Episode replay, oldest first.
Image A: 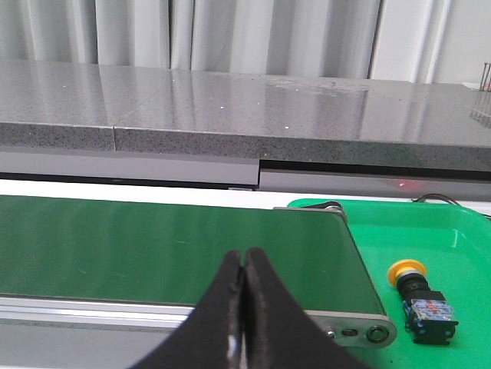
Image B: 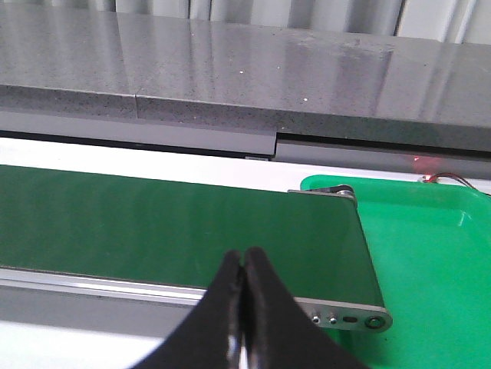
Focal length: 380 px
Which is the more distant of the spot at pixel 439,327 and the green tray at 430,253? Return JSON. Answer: {"value": "green tray at 430,253"}
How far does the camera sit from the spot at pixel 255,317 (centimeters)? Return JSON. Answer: {"value_cm": 8.0}
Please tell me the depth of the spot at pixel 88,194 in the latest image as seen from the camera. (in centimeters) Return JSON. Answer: {"value_cm": 40.2}
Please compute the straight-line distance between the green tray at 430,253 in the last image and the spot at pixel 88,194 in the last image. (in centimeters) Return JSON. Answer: {"value_cm": 39.9}
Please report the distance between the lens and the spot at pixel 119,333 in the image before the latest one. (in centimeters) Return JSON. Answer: {"value_cm": 28.3}
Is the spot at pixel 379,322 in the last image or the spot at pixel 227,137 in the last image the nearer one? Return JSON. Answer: {"value": "spot at pixel 379,322 in the last image"}
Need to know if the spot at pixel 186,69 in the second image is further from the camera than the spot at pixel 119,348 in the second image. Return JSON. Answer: {"value": true}
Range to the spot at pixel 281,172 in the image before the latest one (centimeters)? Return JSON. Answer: {"value_cm": 59.2}
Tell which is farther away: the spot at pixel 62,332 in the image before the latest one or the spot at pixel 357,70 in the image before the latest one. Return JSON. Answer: {"value": "spot at pixel 357,70 in the image before the latest one"}
